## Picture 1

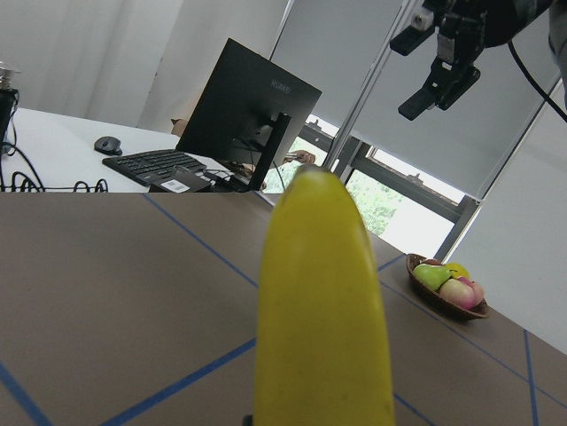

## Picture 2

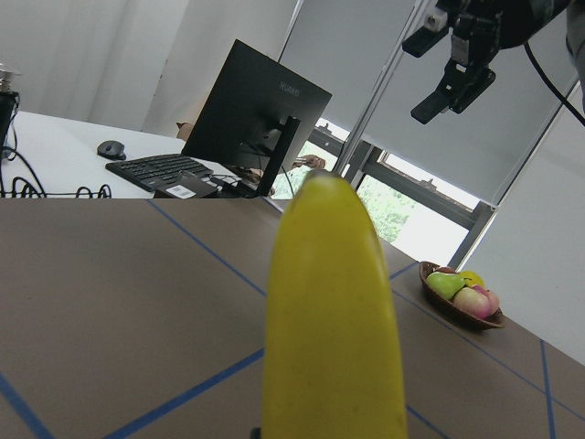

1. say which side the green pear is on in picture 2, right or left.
right
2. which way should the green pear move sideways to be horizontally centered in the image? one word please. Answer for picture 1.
left
